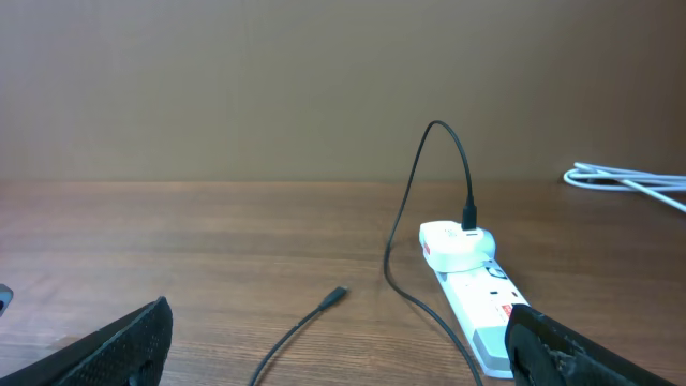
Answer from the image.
1. What's the left-right separation from the fingertips to the socket?
A. right by 5.0 in
B. left by 5.0 in
A. right by 5.0 in
2. Along the approach axis, how far is the socket ahead of the jaws?
A. 7.2 in
B. 12.3 in
C. 4.1 in
D. 2.4 in
A. 7.2 in
